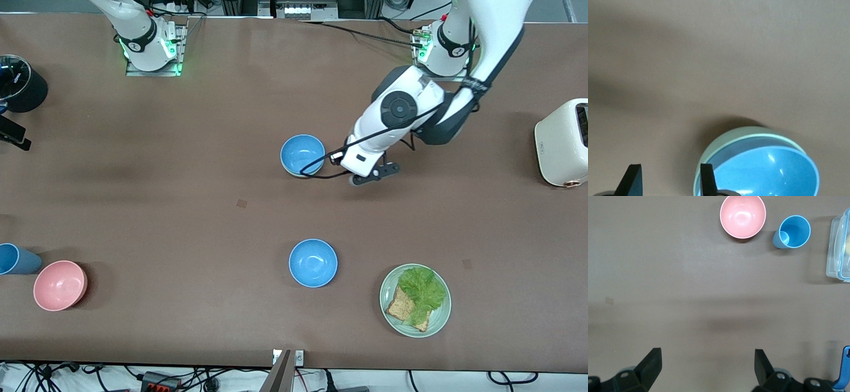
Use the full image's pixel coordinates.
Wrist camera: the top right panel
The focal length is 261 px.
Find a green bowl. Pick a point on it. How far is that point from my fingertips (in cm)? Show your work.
Where the fingertips would meet: pixel (671, 178), depth ~ 16.4 cm
Green bowl: pixel (717, 148), depth ~ 27.5 cm
Ahead = object depth - fingertip depth = 27.5 - 16.4 = 11.1 cm
Right of the fingertips ~ 4.2 cm
Down from the fingertips ~ 1.0 cm
Total distance = sqrt(ahead**2 + right**2 + down**2) = sqrt(11.1**2 + 4.2**2 + 1.0**2) = 11.9 cm
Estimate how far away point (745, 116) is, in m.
0.318
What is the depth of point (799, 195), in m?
0.297
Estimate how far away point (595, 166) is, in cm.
32.0
